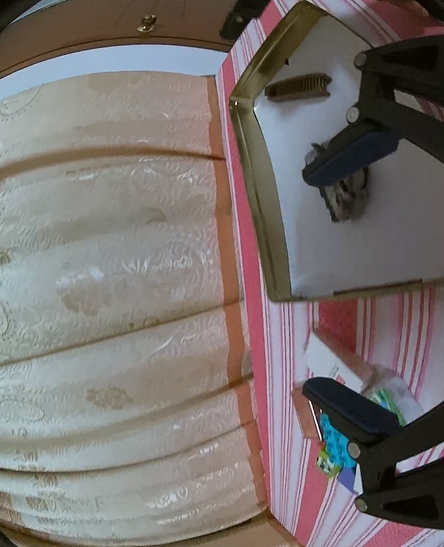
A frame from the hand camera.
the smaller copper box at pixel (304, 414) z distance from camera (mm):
233
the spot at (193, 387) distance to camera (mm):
376
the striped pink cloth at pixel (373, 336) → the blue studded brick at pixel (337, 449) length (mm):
119
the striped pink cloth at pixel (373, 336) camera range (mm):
164
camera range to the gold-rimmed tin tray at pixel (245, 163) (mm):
259
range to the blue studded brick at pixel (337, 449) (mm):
152
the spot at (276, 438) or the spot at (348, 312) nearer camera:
spot at (348, 312)
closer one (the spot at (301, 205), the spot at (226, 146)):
spot at (301, 205)
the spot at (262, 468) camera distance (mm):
389
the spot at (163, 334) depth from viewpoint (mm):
340
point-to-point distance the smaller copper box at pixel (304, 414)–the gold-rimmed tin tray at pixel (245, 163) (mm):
321
